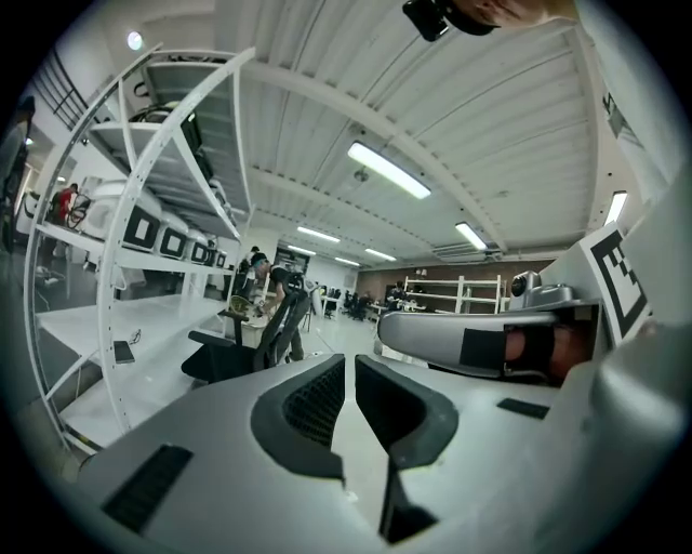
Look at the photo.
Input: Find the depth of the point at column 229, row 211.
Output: 139.3 cm
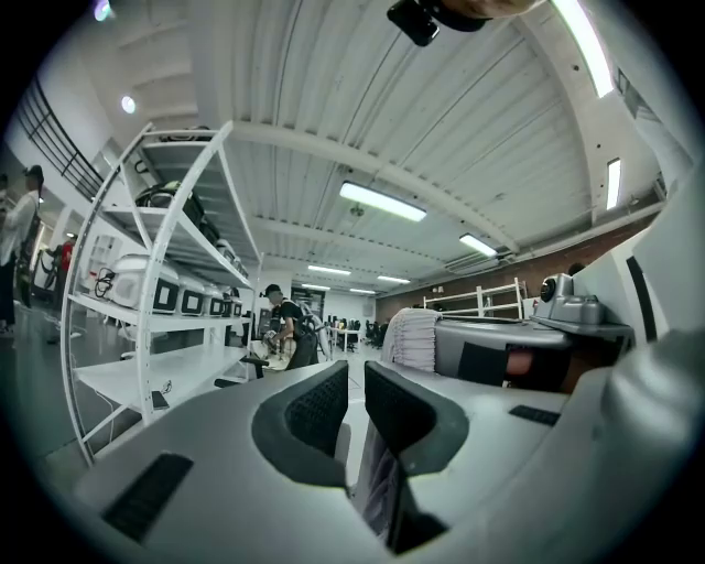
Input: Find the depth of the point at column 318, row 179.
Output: 202.6 cm
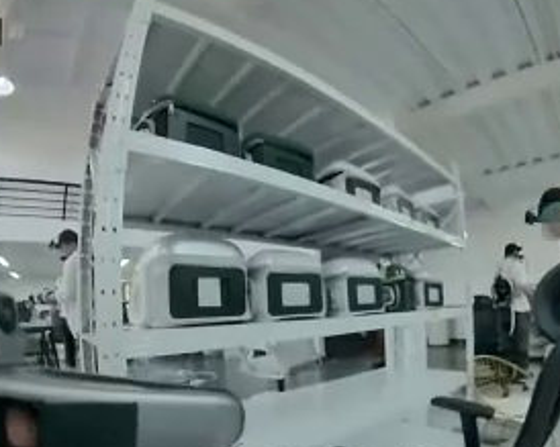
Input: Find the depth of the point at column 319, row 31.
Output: 204.5 cm
